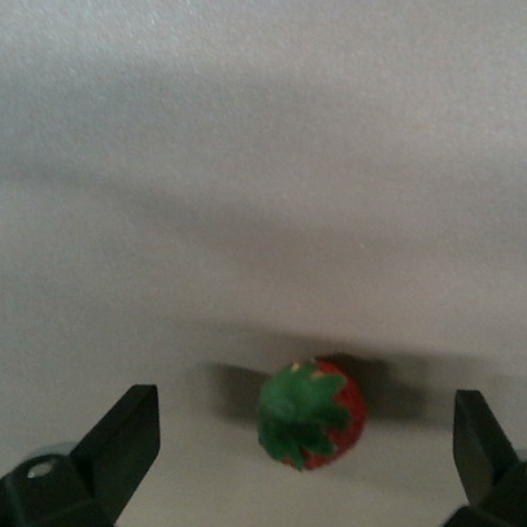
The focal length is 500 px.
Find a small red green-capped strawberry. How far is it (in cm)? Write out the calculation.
Position in the image: (310, 409)
Edge pixels: (259, 439), (358, 389)
Size in the image = √((358 - 259)² + (439 - 389)²) = 111 px
Real size ≈ 3.1 cm
Distance from the camera = focal length · real size / size in the image = 500 · 3.1 / 111 = 14.0 cm
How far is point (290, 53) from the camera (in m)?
0.14
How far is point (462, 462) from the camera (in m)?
0.14
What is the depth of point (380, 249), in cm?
15.0
